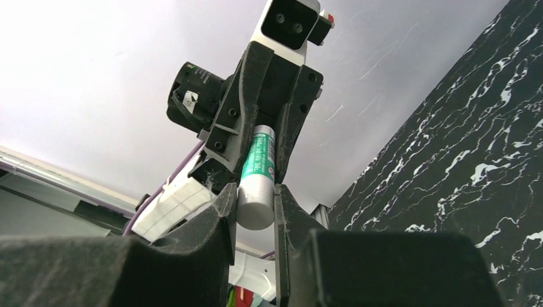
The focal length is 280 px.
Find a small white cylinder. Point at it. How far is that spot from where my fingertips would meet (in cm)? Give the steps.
Where the fingertips would meet: pixel (257, 189), depth ≈ 14.9 cm
Small white cylinder: pixel (257, 183), depth ≈ 14.2 cm
Ahead = object depth - fingertip depth = 14.2 - 14.9 = -0.7 cm
Right of the fingertips ≈ 0.0 cm
Down from the fingertips ≈ -0.3 cm
Total distance = sqrt(ahead^2 + right^2 + down^2) = sqrt((-0.7)^2 + 0.0^2 + (-0.3)^2) = 0.8 cm
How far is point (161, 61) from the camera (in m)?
0.655
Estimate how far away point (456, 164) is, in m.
0.482
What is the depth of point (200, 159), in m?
0.382
